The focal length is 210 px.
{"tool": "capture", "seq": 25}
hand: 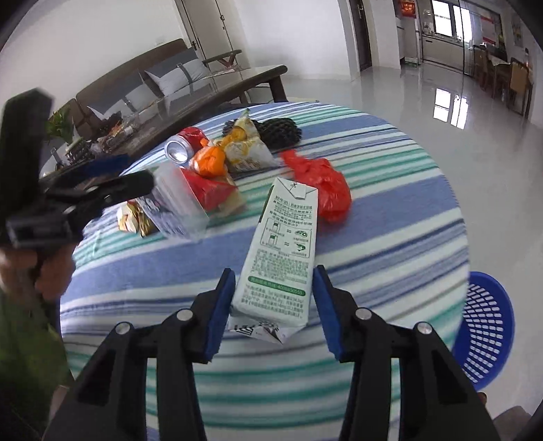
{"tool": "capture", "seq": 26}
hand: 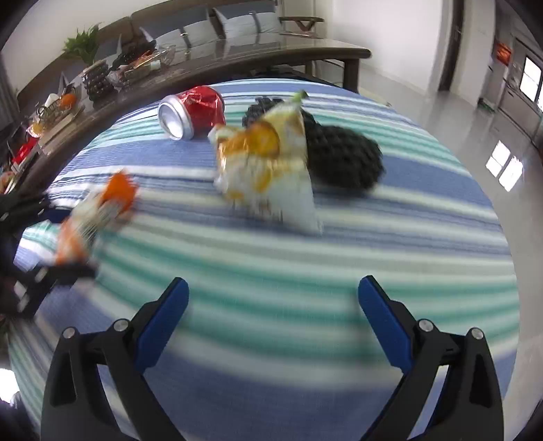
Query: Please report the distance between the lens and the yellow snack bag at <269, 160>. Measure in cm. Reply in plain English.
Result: The camera is 12.0cm from the yellow snack bag at <269, 160>.
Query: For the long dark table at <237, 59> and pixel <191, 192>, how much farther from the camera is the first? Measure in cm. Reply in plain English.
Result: 21.0cm.
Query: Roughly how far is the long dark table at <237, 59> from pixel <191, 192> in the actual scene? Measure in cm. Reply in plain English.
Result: 40.5cm or so.
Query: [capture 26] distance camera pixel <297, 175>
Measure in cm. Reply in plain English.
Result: I'd estimate 12.3cm.
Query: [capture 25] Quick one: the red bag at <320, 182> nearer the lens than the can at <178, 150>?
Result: yes
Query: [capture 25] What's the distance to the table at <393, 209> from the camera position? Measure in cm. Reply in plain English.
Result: 19.5cm from the camera.
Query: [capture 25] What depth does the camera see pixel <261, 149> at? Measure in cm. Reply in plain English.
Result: Roughly 27.1cm from the viewpoint.
